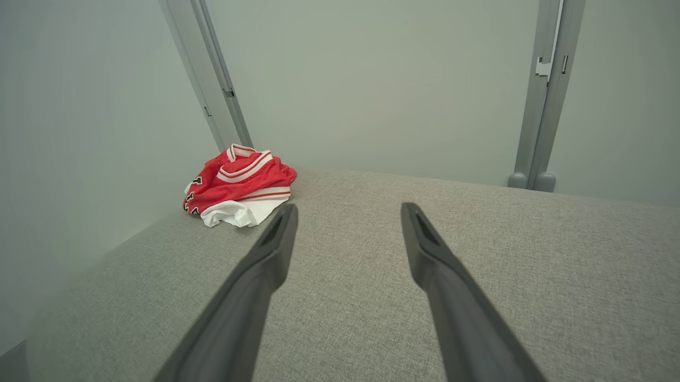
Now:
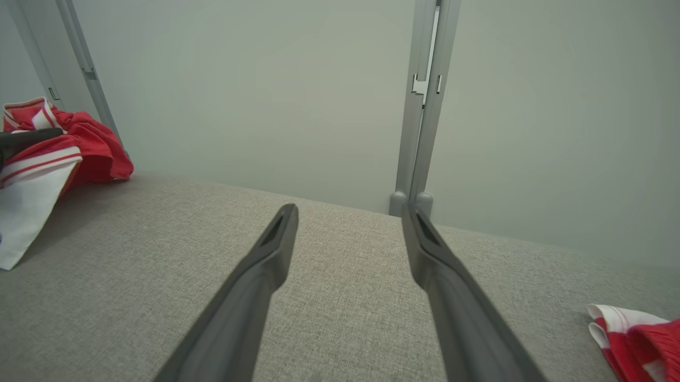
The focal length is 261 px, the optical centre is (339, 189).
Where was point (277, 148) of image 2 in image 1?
[392, 140]
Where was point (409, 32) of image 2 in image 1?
[533, 18]
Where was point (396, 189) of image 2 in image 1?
[515, 170]
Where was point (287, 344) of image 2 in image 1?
[512, 272]
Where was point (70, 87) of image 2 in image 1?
[217, 104]
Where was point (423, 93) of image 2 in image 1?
[547, 75]
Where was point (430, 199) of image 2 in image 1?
[553, 179]
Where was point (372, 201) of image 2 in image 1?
[488, 184]
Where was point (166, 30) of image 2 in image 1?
[295, 49]
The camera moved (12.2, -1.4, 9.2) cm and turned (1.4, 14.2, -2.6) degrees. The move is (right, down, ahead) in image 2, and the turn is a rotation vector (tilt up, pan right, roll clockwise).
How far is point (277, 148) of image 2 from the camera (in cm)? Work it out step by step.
Same point in image 1: (392, 140)
Lens distortion: small
Without the rotation = (392, 140) rotated by (-1.4, -14.2, 2.6) degrees = (328, 148)
Parallax in x = 328 - 277 = 51 px
Pixels from centre = 328 - 339 = -11 px
Depth = (focal length * move right - pixels from centre * move ahead) / parallax = (261 * 12.2 - (-11) * 9.2) / 51 = (3184.2 - (-101.2)) / 51 = 3285.4 / 51 = 64.4 cm
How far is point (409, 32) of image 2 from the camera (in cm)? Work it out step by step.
Same point in image 1: (533, 18)
Lens distortion: too large to triangulate
Estimated depth: about 44.9 cm
